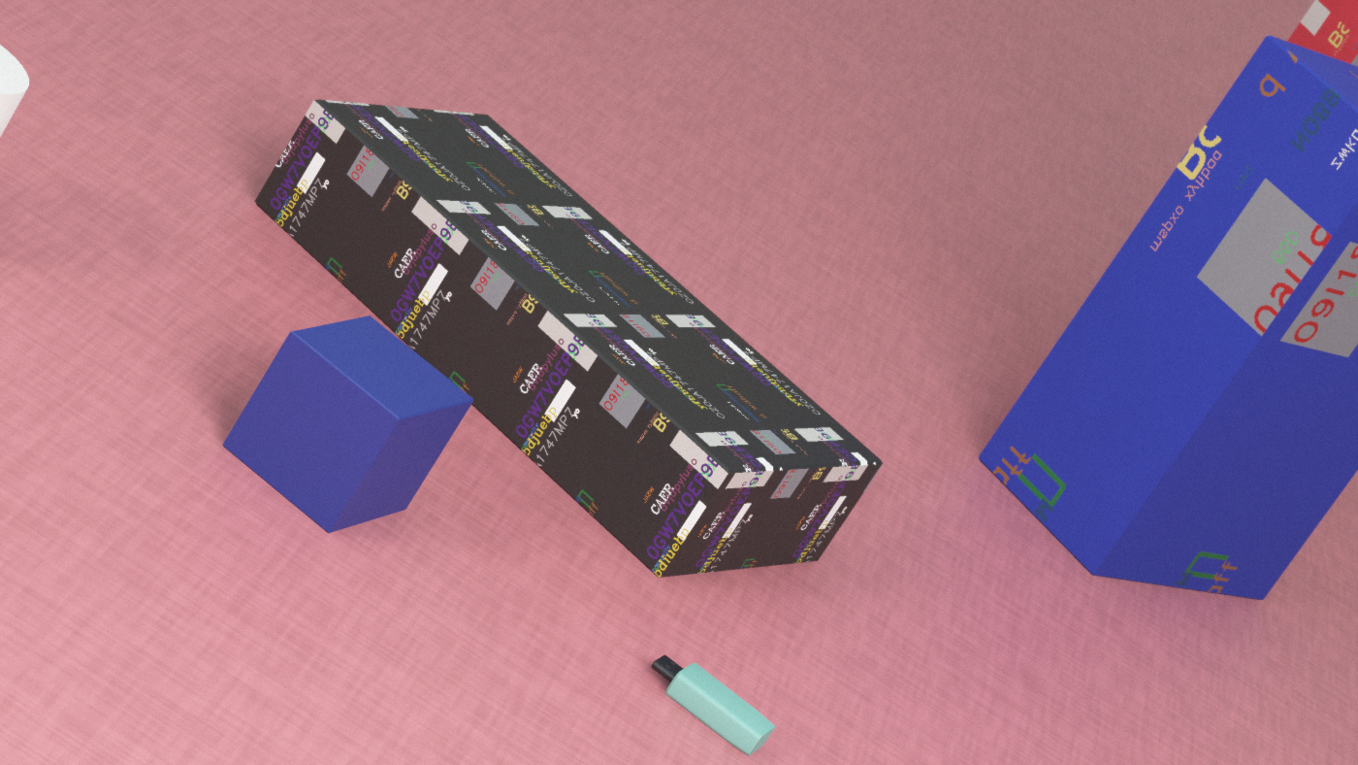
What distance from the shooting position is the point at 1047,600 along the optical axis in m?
1.153

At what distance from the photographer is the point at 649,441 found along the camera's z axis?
1001 millimetres

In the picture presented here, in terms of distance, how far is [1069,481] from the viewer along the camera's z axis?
1206 millimetres

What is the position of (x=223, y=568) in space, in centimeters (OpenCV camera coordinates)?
(-10.6, 4.3, 86.6)

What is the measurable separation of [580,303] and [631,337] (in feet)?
0.056

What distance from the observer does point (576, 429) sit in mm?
1013

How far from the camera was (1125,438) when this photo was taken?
1193 millimetres

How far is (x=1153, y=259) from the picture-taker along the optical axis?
1.195m

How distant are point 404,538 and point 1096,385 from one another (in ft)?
1.113

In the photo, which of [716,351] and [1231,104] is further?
[1231,104]

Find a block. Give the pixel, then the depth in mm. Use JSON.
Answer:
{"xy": [347, 422], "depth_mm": 906}

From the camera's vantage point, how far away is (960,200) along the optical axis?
1.494m

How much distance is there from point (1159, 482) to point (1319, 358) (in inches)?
2.60

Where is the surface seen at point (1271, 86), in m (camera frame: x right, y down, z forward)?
(0.186, -0.093, 1.173)

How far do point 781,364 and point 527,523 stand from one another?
236mm

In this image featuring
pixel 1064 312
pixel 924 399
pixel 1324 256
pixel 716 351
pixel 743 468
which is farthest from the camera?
pixel 1064 312

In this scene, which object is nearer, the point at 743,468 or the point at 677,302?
the point at 743,468

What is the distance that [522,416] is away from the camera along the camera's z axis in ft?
3.355
